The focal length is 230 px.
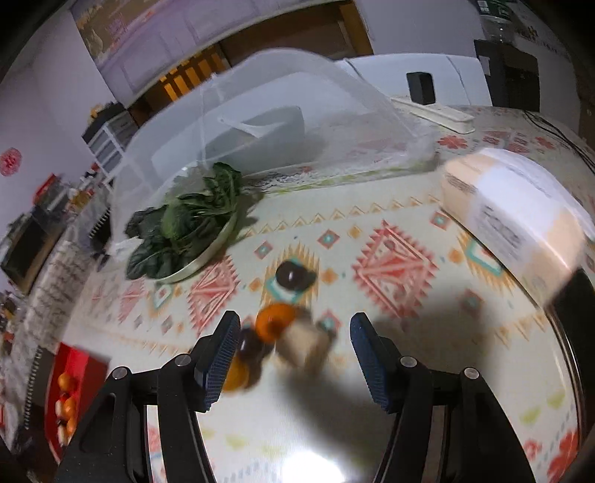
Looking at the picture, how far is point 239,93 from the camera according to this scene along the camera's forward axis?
294 millimetres

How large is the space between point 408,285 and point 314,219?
125mm

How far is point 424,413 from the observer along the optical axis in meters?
0.046

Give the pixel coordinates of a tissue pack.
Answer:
(517, 216)

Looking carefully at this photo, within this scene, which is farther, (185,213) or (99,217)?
(99,217)

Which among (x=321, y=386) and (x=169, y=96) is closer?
(x=321, y=386)

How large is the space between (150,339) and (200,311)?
84 mm

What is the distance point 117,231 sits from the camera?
434 mm

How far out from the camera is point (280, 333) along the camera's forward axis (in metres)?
0.145

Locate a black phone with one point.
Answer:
[580,308]

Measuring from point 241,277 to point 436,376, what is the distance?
0.650 ft

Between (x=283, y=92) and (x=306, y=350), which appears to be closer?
(x=306, y=350)

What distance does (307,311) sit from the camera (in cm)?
17.9

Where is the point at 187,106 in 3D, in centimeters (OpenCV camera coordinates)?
(-20.0, -28.2, 32.8)

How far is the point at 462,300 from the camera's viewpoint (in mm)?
133

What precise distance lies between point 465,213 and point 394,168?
4.29 inches

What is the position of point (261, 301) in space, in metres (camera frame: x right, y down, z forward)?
(-0.029, 0.040, 0.202)

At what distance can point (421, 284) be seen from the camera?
0.509ft

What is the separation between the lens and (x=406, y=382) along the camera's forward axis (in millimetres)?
63
